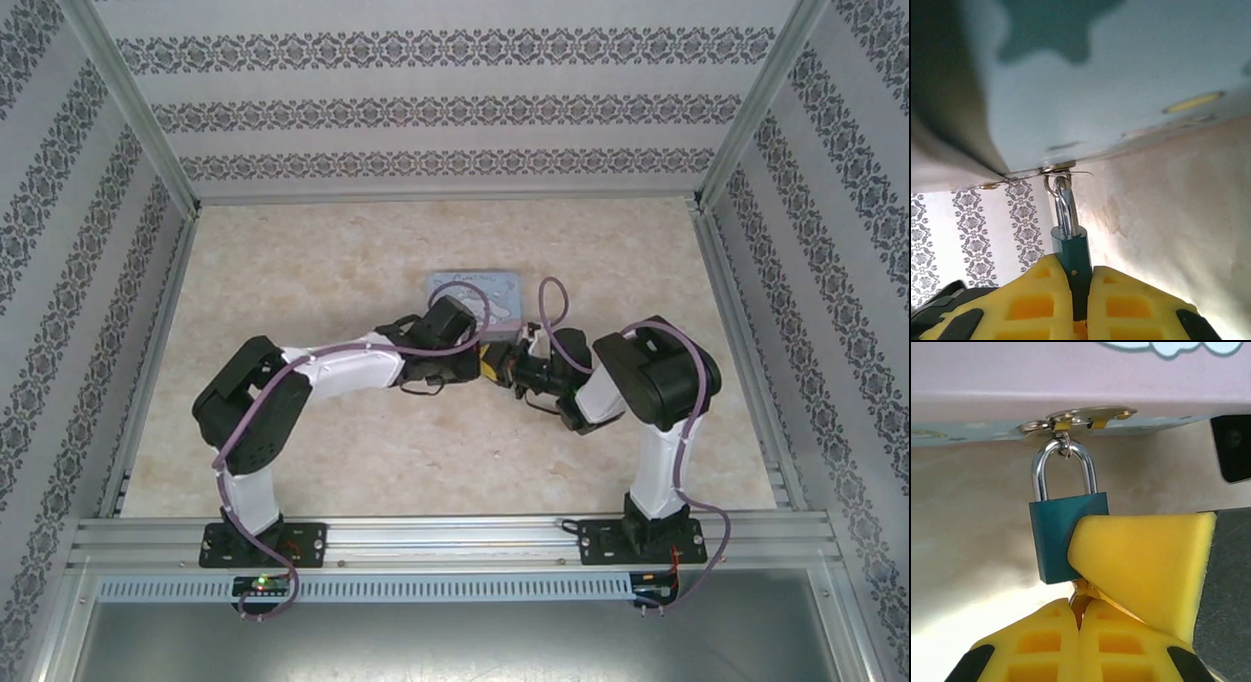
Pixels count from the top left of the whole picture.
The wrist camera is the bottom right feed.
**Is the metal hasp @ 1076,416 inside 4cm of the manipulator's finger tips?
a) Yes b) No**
b

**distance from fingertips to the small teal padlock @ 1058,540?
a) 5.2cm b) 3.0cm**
b

